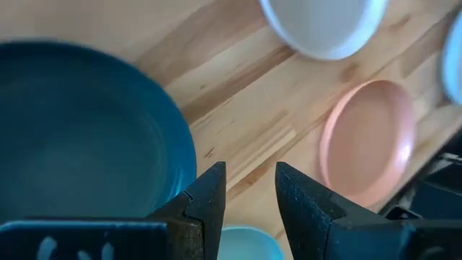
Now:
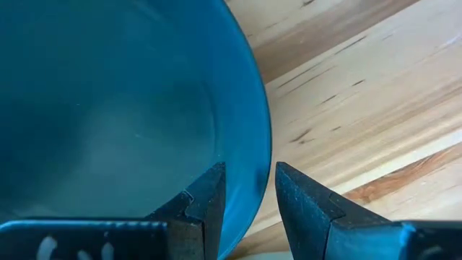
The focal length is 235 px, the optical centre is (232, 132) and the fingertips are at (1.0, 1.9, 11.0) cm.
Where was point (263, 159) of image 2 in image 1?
[191, 166]
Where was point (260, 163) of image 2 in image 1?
[190, 169]
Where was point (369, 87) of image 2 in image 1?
[239, 122]
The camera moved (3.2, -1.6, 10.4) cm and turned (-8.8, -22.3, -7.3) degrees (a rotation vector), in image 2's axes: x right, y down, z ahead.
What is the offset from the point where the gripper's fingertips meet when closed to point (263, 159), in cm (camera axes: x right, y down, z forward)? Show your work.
Same point in image 1: (191, 166)
Lens distortion: small
Without the rotation = (191, 166) rotated by (8.8, 22.3, 7.3) degrees = (282, 130)
Parallax in y = 130 - 159 = -29 px
Pixels from centre = 130 - 132 = -2 px
Depth = (focal length · move down - pixels from centre · move ahead) / parallax = (235 · (-1.6) - (-2) · 10.4) / (-29) = (-376 - (-20.8)) / (-29) = -355.2 / (-29) = 12.2 cm
Right of the camera = (x - centre x) · depth / focal length = (263 - 232) · 12.2 / 235 = 1.6 cm
Down from the camera = (y - centre y) · depth / focal length = (159 - 132) · 12.2 / 235 = 1.4 cm
From the fingertips = (right, down, depth) - fingertips = (1.6, 1.4, 12.2) - (1.0, 1.9, 11.0) = (0.6, -0.5, 1.2) cm
Between the fingers? maybe
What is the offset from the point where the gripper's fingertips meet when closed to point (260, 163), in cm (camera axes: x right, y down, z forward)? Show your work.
Same point in image 1: (190, 169)
Lens distortion: small
Without the rotation = (190, 169) rotated by (8.8, 22.3, 7.3) degrees = (281, 133)
Parallax in y = 133 - 163 = -30 px
Pixels from centre = 133 - 132 = 1 px
Depth = (focal length · move down - pixels from centre · move ahead) / parallax = (235 · (-1.6) - 1 · 10.4) / (-30) = (-376 - 10.4) / (-30) = -386.4 / (-30) = 12.9 cm
Right of the camera = (x - centre x) · depth / focal length = (260 - 232) · 12.9 / 235 = 1.5 cm
Down from the camera = (y - centre y) · depth / focal length = (163 - 132) · 12.9 / 235 = 1.7 cm
From the fingertips = (right, down, depth) - fingertips = (1.5, 1.7, 12.9) - (1.0, 1.9, 11.0) = (0.5, -0.2, 1.9) cm
Between the fingers? no
